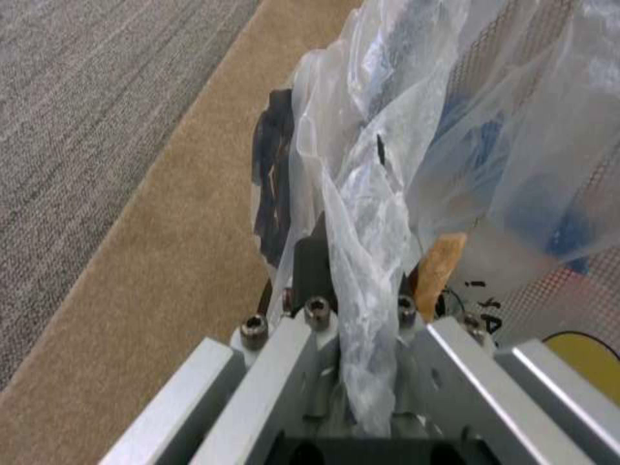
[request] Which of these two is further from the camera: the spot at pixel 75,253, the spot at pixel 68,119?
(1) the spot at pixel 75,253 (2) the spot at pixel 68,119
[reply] 2
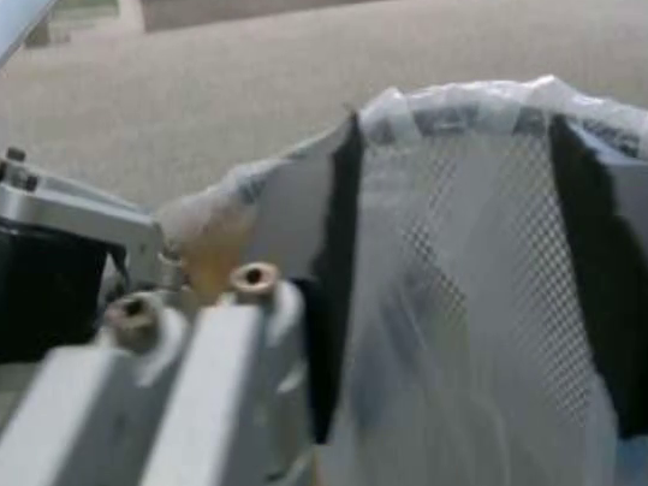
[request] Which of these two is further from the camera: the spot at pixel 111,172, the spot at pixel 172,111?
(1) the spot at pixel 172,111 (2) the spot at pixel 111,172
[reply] 1
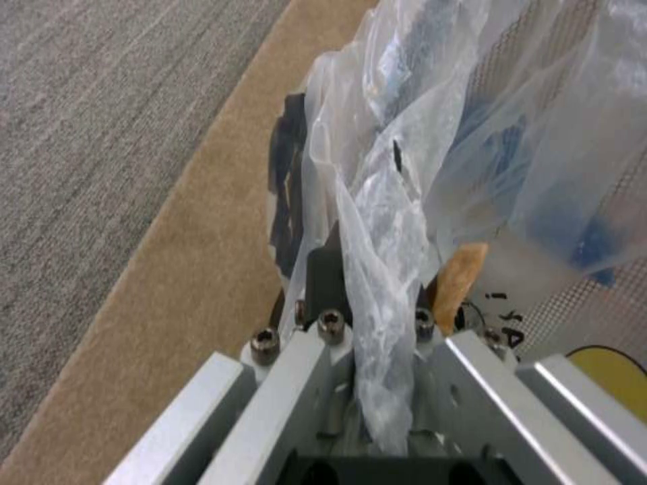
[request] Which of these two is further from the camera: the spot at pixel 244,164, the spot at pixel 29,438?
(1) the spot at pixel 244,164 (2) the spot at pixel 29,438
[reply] 1
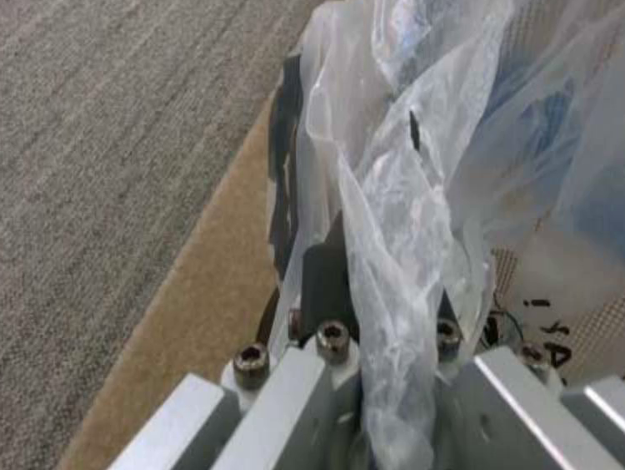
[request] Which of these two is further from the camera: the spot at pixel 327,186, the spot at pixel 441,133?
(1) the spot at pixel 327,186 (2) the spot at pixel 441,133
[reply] 1
